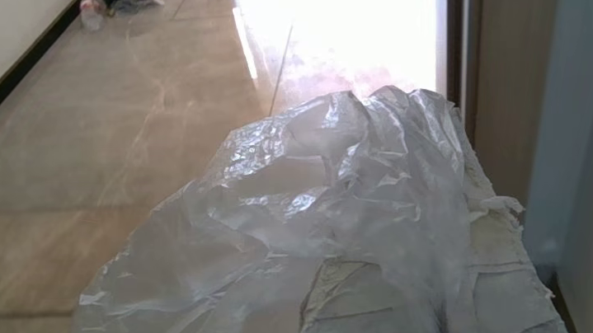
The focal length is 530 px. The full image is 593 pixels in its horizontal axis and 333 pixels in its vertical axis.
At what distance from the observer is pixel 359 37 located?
4.857 ft

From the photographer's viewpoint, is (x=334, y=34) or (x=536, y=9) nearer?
(x=536, y=9)

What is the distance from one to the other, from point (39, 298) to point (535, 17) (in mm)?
922

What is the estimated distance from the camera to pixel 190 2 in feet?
6.029

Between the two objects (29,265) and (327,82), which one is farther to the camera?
(327,82)

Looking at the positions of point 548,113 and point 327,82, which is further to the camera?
point 327,82

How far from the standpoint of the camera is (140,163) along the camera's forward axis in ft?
4.039

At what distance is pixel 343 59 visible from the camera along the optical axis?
1.411 metres

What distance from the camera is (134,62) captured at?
1.587m

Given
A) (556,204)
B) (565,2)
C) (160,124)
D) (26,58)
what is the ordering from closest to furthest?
(565,2)
(556,204)
(160,124)
(26,58)

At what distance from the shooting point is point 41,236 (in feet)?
3.657

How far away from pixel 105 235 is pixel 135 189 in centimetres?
12.5

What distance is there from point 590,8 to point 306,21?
1.185 metres

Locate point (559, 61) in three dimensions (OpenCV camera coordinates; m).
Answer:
(0.273, -0.109, 0.524)

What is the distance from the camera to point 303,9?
1.666 m

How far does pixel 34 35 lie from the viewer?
168.9cm

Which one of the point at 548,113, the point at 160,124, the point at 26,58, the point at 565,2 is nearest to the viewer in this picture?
the point at 565,2

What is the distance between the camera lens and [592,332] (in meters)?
0.634

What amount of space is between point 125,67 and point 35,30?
1.157 ft

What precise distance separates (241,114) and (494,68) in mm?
857

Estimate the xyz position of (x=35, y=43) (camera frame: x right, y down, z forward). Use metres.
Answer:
(-0.773, -0.371, 1.689)

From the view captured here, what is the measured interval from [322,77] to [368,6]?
0.401m

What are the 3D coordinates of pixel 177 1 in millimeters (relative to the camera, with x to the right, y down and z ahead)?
(-399, -565, 1864)
